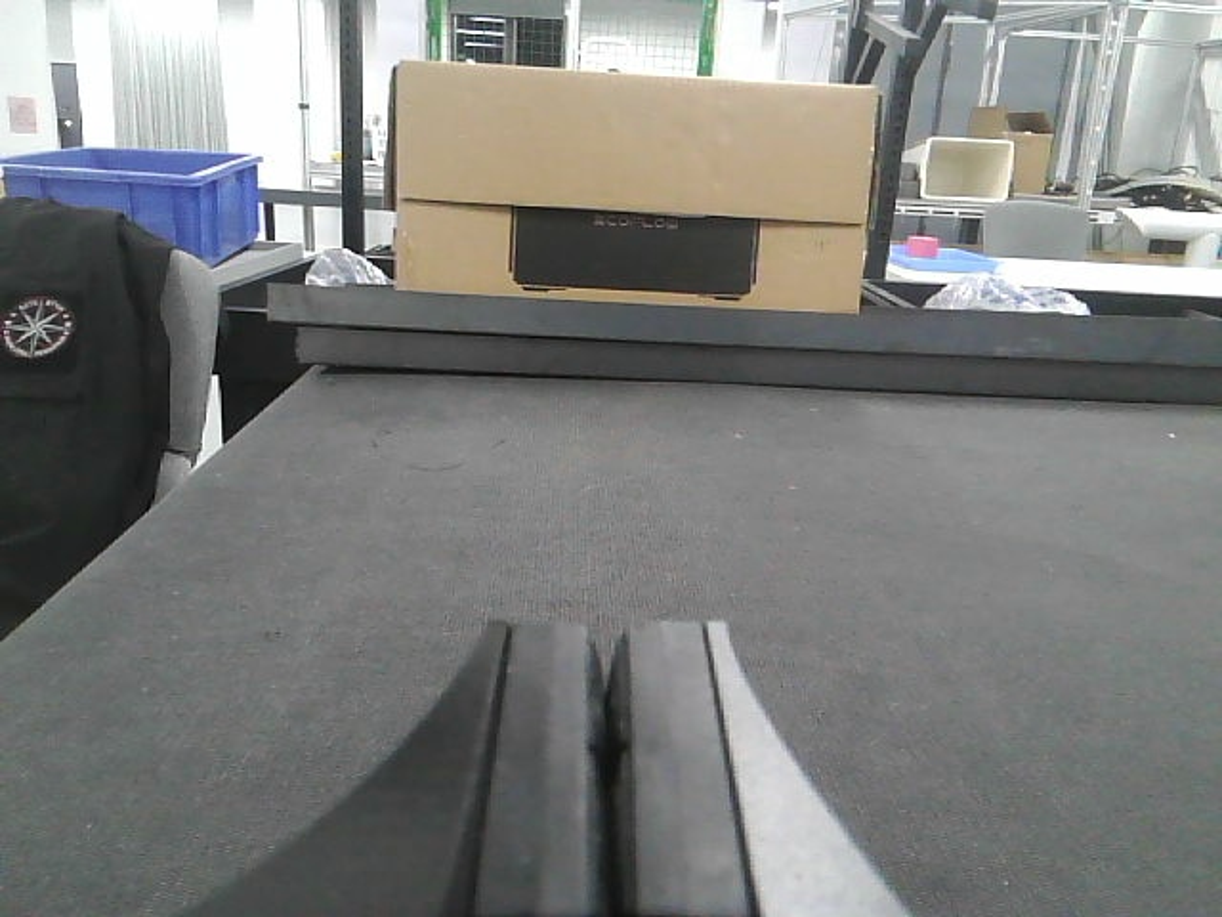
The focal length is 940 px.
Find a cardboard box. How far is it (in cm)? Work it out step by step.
Pixel: (548, 182)
Edges: (398, 175), (867, 199)
Size in pixels = sqrt((867 - 398)^2 + (199 - 175)^2) = 470 px
True size: about 44.9 cm
Depth = focal length * true size / size in pixels = 940 * 44.9 / 470 = 89.8 cm
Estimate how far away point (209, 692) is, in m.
0.395
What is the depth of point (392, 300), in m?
0.881
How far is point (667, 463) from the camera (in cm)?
70.0
